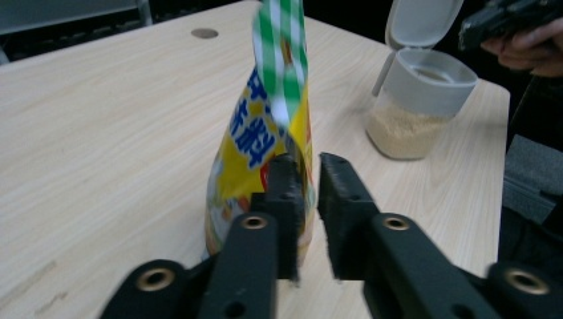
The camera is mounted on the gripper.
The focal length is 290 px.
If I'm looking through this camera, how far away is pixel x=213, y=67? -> 44.4 cm
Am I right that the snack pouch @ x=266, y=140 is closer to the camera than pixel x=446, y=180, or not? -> yes
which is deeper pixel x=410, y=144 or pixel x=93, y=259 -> pixel x=410, y=144
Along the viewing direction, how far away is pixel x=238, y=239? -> 6.4 cm
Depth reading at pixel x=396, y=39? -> 31.8 cm
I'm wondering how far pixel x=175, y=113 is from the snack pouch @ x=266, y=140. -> 25.0 cm
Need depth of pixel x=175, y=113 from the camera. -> 35.1 cm
